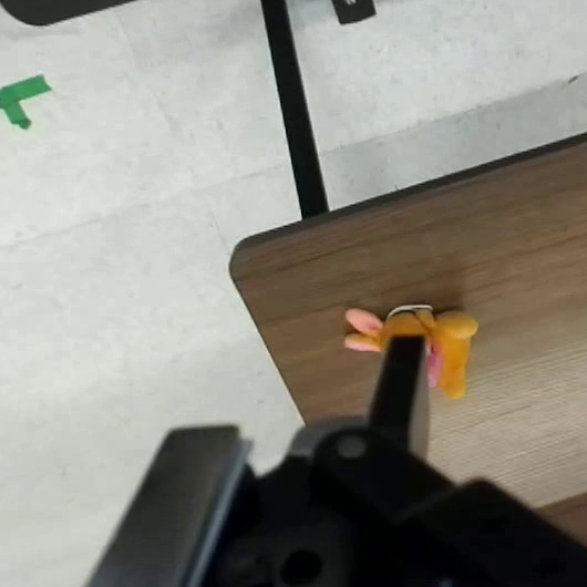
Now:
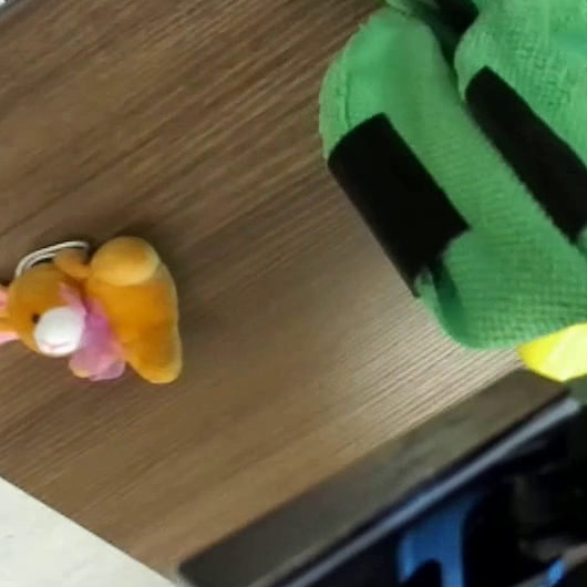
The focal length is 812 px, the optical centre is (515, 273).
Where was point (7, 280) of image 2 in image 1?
[383, 317]
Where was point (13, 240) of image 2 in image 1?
[395, 295]
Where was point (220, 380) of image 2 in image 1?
[456, 407]
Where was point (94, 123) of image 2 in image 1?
[467, 246]
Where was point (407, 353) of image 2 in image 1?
[566, 423]
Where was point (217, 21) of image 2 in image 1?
[553, 213]
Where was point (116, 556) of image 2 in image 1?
hidden
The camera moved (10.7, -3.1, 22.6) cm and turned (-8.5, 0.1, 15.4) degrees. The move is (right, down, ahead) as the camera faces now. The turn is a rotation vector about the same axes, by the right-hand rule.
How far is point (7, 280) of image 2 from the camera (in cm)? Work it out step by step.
Same point in image 1: (383, 317)
Lens distortion: small
Corrected for the turn = (383, 317) rotated by (8.5, -0.1, -15.4) degrees = (382, 231)
Parallax in x = 382 − 7 = 375 px
Pixels from centre = 382 − 515 = -133 px
Depth = (focal length × move right − pixels from centre × move ahead) ÷ parallax = (812 × 10.7 − (-133) × 22.6) ÷ 375 = (8688.4 − (-3005.8)) ÷ 375 = 11694.2 ÷ 375 = 31.2 cm
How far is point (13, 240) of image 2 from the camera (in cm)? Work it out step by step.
Same point in image 1: (395, 295)
Lens distortion: small
Corrected for the turn = (395, 295) rotated by (8.5, -0.1, -15.4) degrees = (387, 207)
Parallax in x = 387 − 13 = 374 px
Pixels from centre = 387 − 515 = -128 px
Depth = (focal length × move right − pixels from centre × move ahead) ÷ parallax = (812 × 10.7 − (-128) × 22.6) ÷ 374 = (8688.4 − (-2892.8)) ÷ 374 = 11581.2 ÷ 374 = 31.0 cm
